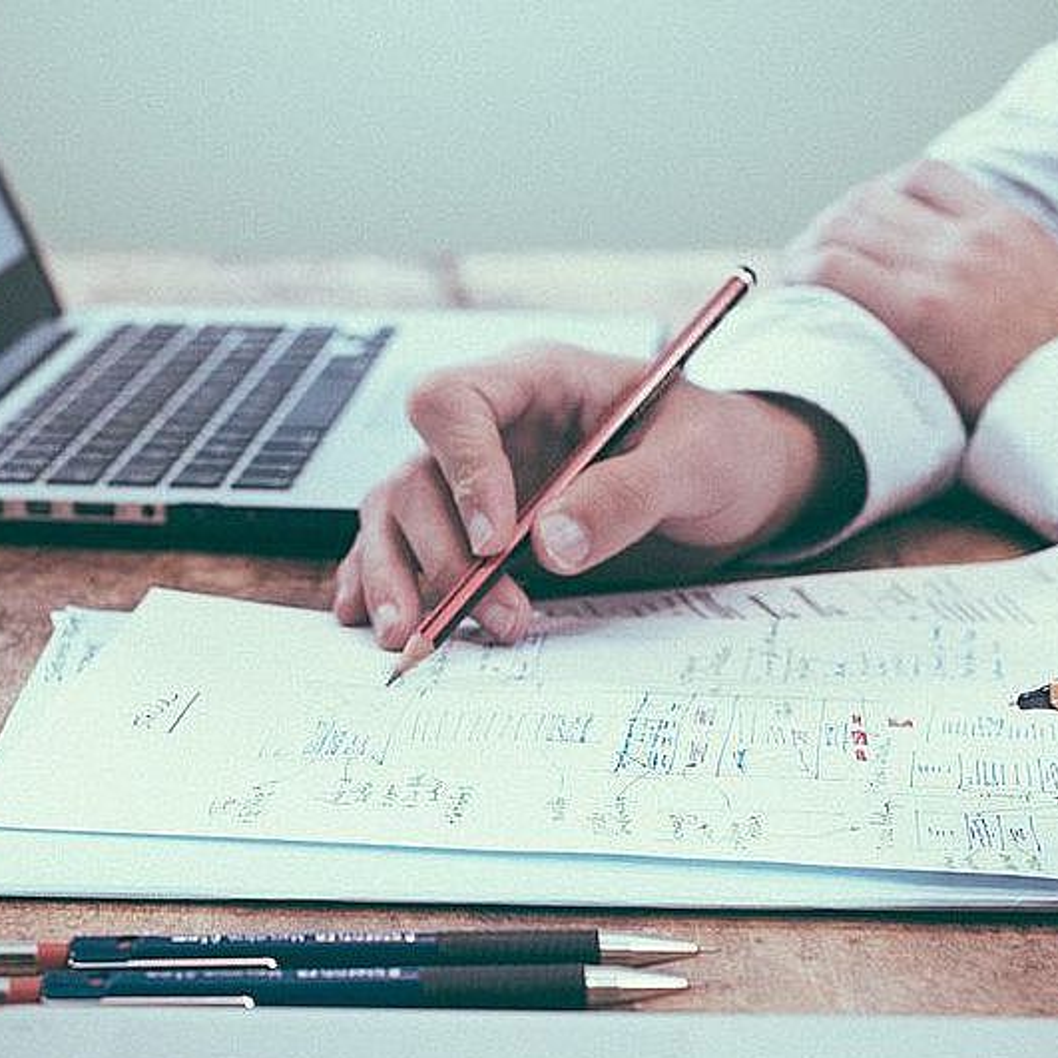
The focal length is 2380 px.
**Question:** Quick one: depth of the pen on desk at 325,989? Tell me briefly.
**Answer:** Estimated at 0.444 metres.

**Question:** Quick one: depth of the handwritten note on paper at 590,732? Tell me briefly.
**Answer:** Estimated at 0.526 metres.

**Question:** Quick one: depth of the red pencil at 570,469? Tell me briefly.
**Answer:** Estimated at 0.587 metres.

**Question:** Quick one: depth of the spot at 6,895? Tell me briefly.
**Answer:** Estimated at 0.482 metres.

**Question:** Quick one: depth of the spot at 411,907? Tell me briefly.
**Answer:** Estimated at 0.478 metres.

**Question:** Quick one: depth of the spot at 379,574? Tell me briefly.
**Answer:** Estimated at 0.583 metres.

**Question:** Distance of the spot at 1003,827 from the lens? Tell me briefly.
**Answer:** 0.495 metres, roughly.

